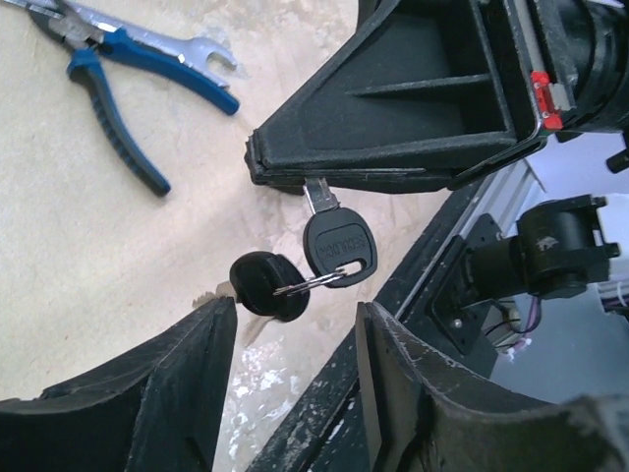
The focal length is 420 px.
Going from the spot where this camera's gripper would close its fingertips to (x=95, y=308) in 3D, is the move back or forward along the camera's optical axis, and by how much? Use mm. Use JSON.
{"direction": "forward", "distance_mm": 111}

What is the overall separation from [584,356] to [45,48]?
2.352 ft

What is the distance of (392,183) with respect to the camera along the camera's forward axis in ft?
0.509

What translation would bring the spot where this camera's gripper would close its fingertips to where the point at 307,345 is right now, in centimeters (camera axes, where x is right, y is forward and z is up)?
(0.1, 19.4, -6.3)

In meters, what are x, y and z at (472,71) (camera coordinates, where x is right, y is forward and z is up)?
(0.053, 0.142, 0.056)

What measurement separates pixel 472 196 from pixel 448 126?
1.472 feet

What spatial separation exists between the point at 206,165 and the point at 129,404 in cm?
29.0

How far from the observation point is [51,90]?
28.4cm

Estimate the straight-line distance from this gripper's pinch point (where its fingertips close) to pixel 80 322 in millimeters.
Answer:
171

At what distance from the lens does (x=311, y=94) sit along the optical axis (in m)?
0.129

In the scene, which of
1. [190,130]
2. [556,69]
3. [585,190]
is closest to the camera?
[556,69]

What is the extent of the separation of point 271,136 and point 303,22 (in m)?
0.403

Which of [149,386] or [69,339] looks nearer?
[149,386]

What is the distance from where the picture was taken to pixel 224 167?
1.140 feet

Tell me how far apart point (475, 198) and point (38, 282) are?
500 mm

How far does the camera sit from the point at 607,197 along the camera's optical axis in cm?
37.8

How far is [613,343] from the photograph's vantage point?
26.33 inches

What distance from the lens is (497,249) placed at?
1.478 feet

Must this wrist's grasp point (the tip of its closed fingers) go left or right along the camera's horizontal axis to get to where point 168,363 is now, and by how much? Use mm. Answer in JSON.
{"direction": "left", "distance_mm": 23}

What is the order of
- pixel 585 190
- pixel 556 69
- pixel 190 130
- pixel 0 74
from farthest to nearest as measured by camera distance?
pixel 585 190 → pixel 190 130 → pixel 0 74 → pixel 556 69

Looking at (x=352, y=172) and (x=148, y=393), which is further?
(x=352, y=172)

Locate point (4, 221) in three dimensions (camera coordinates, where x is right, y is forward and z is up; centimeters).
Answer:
(-18.1, 24.5, 0.8)

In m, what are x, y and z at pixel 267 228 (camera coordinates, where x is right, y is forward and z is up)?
(-0.039, 0.354, 0.006)

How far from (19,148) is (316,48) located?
31.6 cm

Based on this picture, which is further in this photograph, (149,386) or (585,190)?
(585,190)

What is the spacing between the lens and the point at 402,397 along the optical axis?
0.253 ft

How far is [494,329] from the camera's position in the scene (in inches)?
18.68
